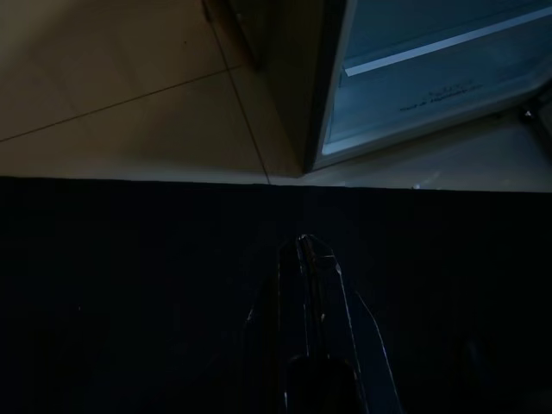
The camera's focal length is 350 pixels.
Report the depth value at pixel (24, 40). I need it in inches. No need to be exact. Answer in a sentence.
The distance from the camera to pixel (24, 40) is 33 in.
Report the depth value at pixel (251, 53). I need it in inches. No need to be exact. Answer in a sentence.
The distance from the camera to pixel (251, 53) is 30 in.
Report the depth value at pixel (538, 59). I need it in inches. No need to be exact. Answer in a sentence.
The distance from the camera to pixel (538, 59) is 24 in.
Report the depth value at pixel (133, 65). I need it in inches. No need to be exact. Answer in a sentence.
The distance from the camera to pixel (133, 65) is 32 in.
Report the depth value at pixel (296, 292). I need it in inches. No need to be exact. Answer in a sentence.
The distance from the camera to pixel (296, 292) is 3 in.
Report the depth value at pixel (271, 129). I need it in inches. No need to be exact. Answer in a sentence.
The distance from the camera to pixel (271, 129) is 30 in.
